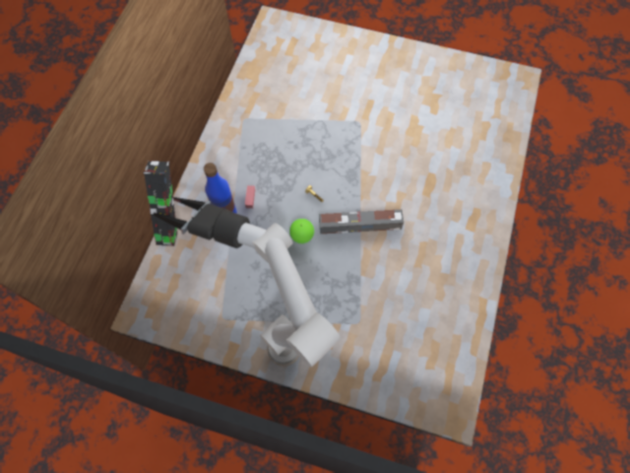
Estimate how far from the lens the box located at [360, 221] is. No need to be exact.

The depth is 1.4 m.

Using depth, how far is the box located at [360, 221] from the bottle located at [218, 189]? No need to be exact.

0.4 m or so.

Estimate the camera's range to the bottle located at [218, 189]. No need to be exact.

1.3 m or so.

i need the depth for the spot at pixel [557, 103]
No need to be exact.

The camera is 2.5 m from the spot at pixel [557, 103].

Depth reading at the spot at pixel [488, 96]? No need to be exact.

Around 1.6 m.

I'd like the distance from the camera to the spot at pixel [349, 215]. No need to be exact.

Depth: 1.4 m.

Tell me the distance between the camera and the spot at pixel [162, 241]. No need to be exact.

1.3 m from the camera.

